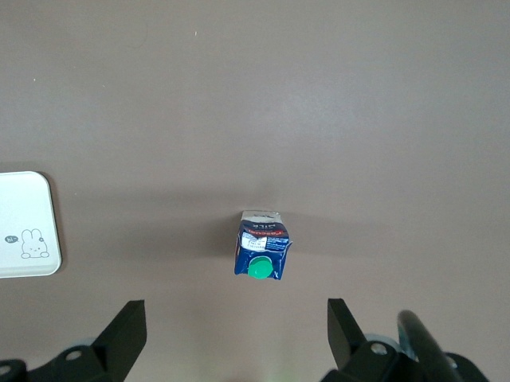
end effector tip to the upright milk @ (262, 255) distance (metres): 0.266
